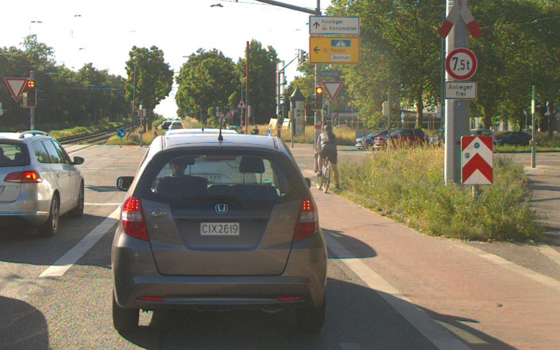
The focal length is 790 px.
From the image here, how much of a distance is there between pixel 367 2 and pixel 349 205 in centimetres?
6057

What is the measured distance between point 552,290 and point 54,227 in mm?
6902

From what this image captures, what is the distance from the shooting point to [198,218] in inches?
226

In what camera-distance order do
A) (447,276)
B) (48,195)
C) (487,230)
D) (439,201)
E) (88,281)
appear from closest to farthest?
(88,281) → (447,276) → (48,195) → (487,230) → (439,201)

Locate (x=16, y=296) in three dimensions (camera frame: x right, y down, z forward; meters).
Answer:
(-2.45, 1.08, 7.25)

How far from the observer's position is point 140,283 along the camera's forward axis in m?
5.64

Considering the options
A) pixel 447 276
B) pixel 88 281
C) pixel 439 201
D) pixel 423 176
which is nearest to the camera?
pixel 88 281

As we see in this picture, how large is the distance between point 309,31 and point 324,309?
2449cm

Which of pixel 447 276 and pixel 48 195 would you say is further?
pixel 48 195

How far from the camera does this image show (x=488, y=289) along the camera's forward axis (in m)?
8.23

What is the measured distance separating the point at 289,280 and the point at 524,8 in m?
80.7

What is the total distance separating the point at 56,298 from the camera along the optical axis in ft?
23.8

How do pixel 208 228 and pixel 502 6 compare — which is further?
pixel 502 6

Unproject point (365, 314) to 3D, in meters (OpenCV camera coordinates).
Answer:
(0.75, 1.16, 7.08)

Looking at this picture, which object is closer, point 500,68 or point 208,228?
point 208,228

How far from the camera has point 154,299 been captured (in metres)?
5.49

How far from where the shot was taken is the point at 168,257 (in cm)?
566

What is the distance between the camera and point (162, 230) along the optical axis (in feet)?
18.8

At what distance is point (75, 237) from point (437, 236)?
552 centimetres

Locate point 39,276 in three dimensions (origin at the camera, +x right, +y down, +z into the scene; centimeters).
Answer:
(-257, 103, 834)

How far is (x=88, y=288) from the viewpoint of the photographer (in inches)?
306

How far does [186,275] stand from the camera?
5.72 meters

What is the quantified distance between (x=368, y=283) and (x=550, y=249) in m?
4.08
